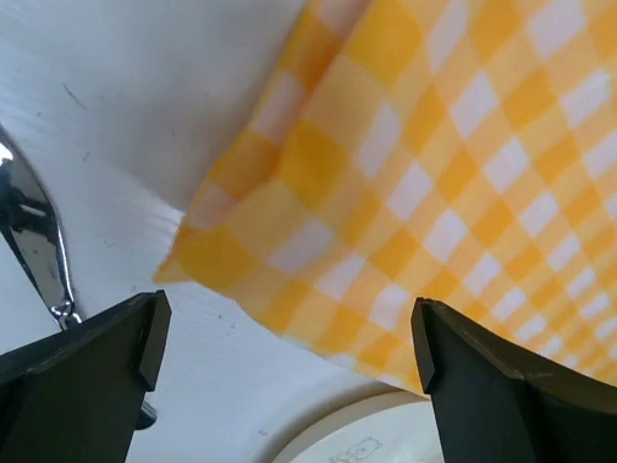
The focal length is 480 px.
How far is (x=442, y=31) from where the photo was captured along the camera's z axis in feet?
0.645

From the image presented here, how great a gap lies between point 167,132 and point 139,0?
4.8cm

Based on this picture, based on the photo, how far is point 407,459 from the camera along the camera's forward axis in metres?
0.452

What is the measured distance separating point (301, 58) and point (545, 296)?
273mm

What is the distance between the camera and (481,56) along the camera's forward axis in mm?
216

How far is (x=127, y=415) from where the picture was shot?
4.89 inches

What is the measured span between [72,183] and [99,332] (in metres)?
0.105

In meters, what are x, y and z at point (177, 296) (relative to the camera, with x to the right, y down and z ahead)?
(-0.067, 0.033, 0.244)

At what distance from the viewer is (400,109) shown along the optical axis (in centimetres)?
21.2

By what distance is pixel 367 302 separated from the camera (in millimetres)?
277

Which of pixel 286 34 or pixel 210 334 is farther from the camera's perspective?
pixel 210 334

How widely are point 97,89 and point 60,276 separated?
0.290ft

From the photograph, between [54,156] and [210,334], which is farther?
[210,334]

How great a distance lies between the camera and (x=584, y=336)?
0.422m

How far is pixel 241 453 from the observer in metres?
0.352

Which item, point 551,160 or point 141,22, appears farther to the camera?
point 551,160

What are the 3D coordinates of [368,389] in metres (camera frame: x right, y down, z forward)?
(0.045, 0.119, 0.357)

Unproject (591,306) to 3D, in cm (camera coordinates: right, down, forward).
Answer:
(23.6, 6.2, 39.4)

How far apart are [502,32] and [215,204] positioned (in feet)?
0.477

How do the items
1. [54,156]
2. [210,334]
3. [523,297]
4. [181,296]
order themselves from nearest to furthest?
[54,156]
[181,296]
[210,334]
[523,297]

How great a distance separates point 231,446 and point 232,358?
9.8 cm

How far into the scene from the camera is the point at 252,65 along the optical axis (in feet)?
0.625

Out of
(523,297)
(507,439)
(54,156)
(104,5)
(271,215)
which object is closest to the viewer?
(507,439)
